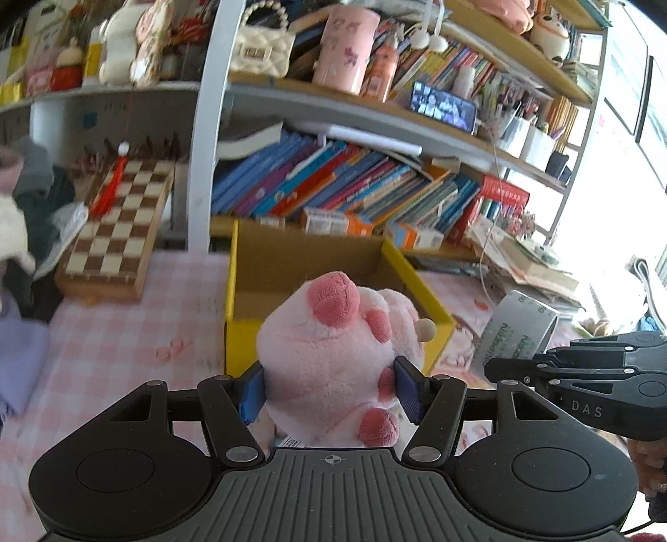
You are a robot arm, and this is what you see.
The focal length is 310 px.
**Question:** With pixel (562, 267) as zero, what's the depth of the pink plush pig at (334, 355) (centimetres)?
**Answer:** -51

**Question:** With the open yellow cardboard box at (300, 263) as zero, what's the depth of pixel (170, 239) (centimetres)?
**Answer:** 11

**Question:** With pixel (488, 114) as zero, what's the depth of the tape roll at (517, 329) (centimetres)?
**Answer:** -36

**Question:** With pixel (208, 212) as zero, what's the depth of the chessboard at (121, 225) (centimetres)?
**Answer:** -12

